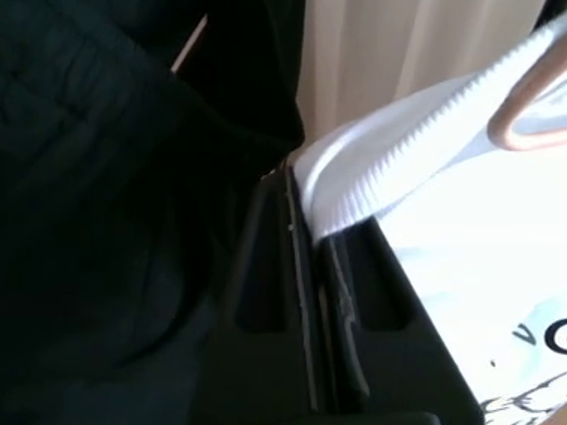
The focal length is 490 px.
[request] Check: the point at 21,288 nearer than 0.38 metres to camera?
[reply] yes
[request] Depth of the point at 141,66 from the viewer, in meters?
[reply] 0.205 metres
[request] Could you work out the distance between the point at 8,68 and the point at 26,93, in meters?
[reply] 0.011 metres
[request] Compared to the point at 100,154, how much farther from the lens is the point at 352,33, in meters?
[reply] 0.599 metres
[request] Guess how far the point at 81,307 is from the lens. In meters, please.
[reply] 0.212 metres
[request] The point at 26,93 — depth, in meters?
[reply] 0.180 metres
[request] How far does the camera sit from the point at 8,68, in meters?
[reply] 0.175 metres
